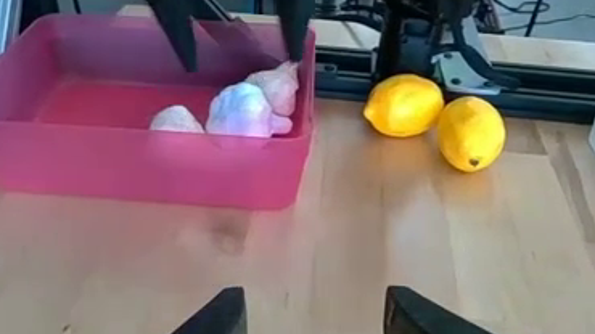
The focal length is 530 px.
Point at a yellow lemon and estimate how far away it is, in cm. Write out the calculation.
Pixel: (404, 100)
Endpoints: (370, 95), (436, 117)
Size in the image = √((436 - 370)² + (117 - 95)²) = 70 px
Physical size ≈ 5.9 cm
Distance from the camera = focal length · physical size / size in the image = 530 · 5.9 / 70 = 44.7 cm
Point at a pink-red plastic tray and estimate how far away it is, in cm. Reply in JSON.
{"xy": [105, 58], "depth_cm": 50.8}
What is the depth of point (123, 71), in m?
0.515
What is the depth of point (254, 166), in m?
0.353
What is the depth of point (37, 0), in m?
0.482
